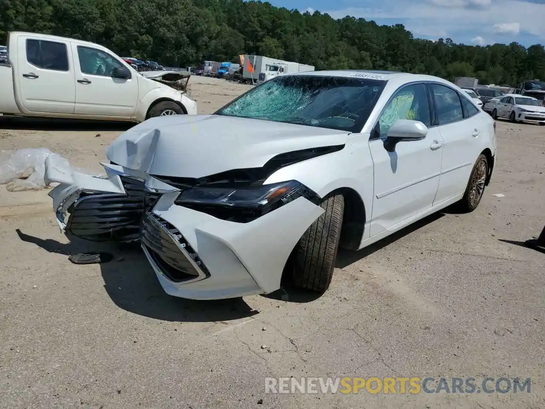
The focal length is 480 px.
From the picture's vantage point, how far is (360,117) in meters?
3.74

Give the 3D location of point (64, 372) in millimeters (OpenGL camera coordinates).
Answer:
(-1082, -870, -2480)

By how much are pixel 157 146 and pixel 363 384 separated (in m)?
1.98

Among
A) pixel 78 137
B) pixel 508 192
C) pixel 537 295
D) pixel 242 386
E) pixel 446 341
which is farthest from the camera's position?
pixel 78 137

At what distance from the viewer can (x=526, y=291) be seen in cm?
381

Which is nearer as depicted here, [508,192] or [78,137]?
[508,192]

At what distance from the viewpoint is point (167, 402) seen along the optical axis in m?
2.33

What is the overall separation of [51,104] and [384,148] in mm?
7266

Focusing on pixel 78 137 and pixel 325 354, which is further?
pixel 78 137

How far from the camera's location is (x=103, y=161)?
6.80 metres

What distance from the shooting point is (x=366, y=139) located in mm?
3578

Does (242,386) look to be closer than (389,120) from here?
Yes

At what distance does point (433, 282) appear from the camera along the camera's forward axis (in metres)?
3.86

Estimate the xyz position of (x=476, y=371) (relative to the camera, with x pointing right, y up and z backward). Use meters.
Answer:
(1.17, -0.96, -2.75)

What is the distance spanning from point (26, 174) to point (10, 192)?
0.58 metres

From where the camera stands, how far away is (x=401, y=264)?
164 inches

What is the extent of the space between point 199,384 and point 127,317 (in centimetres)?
81

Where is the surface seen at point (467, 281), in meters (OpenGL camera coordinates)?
(1.60, -0.63, -3.92)

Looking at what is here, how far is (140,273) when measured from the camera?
3.62 m

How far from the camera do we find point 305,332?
300 centimetres

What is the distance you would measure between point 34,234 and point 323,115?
2.74 m

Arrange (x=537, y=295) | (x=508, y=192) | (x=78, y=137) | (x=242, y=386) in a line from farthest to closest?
(x=78, y=137) > (x=508, y=192) > (x=537, y=295) > (x=242, y=386)

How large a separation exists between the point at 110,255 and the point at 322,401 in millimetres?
2201
